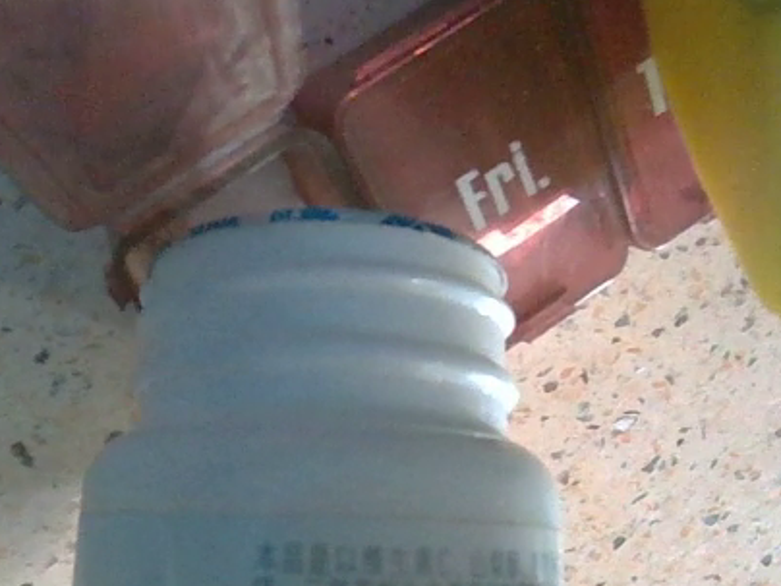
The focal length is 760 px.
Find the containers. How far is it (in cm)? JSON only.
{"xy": [472, 140], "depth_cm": 8.4}
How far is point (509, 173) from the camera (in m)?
0.09
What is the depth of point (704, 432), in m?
0.15
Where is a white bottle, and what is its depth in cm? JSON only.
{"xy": [316, 565], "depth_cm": 5.5}
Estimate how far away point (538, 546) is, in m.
0.06
